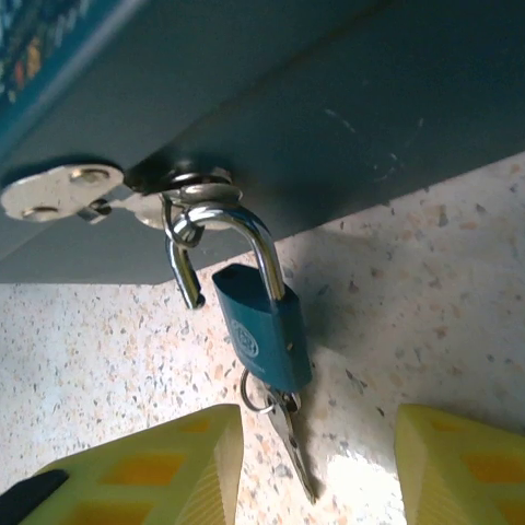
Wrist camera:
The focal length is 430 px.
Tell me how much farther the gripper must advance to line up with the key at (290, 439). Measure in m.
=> 0.011 m
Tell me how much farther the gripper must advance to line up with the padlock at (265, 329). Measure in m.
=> 0.007 m
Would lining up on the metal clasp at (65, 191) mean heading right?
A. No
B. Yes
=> A
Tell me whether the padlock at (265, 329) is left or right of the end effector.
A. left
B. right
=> A
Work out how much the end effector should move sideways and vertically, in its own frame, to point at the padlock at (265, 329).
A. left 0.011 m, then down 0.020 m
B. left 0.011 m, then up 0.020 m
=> B
